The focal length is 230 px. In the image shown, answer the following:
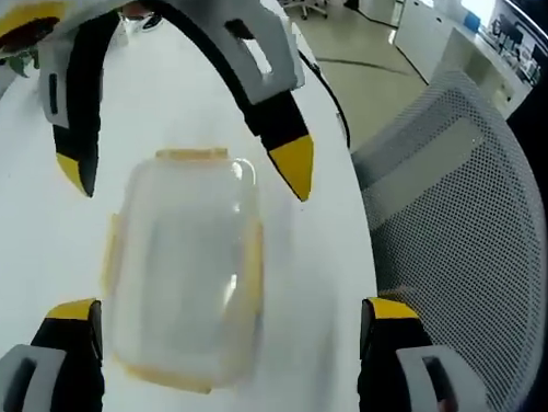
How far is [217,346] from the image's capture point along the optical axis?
0.185 m

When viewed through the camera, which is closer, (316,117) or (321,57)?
(316,117)

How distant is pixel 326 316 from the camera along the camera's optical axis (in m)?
0.205

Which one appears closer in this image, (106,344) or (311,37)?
(106,344)

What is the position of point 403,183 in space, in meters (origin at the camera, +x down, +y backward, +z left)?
(-0.024, -0.242, -0.153)

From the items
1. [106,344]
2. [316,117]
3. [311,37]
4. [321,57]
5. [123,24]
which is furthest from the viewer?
[311,37]

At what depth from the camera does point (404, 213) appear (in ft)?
0.790

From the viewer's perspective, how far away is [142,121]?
0.286 meters

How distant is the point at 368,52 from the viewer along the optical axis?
1.872 meters

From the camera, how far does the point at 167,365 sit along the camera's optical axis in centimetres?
16.9

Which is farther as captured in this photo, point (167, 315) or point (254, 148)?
point (254, 148)

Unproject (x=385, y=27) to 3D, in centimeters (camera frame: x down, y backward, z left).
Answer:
(-247.0, -230.8, -174.3)

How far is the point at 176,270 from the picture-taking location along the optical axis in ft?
0.690

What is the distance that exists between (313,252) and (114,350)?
23.7 cm

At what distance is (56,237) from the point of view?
0.202 metres

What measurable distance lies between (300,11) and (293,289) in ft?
10.668

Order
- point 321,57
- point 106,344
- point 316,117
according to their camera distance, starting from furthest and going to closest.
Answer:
point 321,57 > point 316,117 > point 106,344

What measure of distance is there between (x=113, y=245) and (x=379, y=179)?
32.7cm

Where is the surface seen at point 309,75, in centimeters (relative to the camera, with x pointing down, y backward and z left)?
(-22.2, -35.2, -6.7)

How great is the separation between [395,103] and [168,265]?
193.9 centimetres

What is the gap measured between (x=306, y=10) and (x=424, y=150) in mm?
3213

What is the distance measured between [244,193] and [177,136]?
12.4 centimetres

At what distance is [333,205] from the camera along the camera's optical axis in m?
0.253
